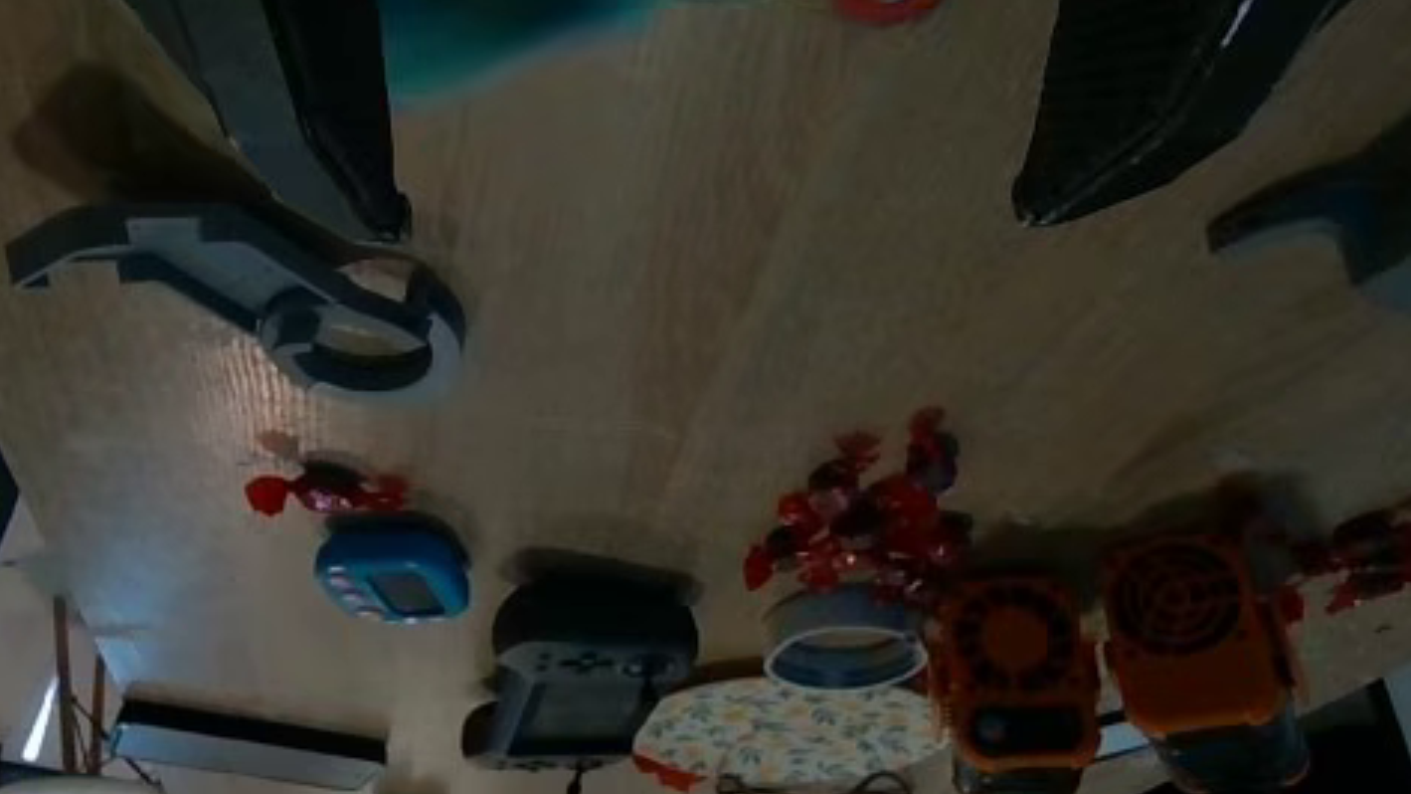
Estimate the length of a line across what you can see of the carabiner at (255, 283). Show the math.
Physical span ≈ 12.1 cm
Edges: (55, 215), (456, 352)
Span in pixels = sqrt((456 - 55)^2 + (352 - 215)^2) = 424 px
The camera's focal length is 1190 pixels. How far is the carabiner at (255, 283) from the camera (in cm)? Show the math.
Distance = focal length * physical span / span in pixels = 1190 * 12.1 / 424 = 34.0 cm
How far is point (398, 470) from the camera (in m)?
0.445
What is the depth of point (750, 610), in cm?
53.9
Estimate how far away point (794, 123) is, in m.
0.299
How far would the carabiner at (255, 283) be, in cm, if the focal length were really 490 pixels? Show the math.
Distance = focal length * physical span / span in pixels = 490 * 12.1 / 424 = 14.0 cm
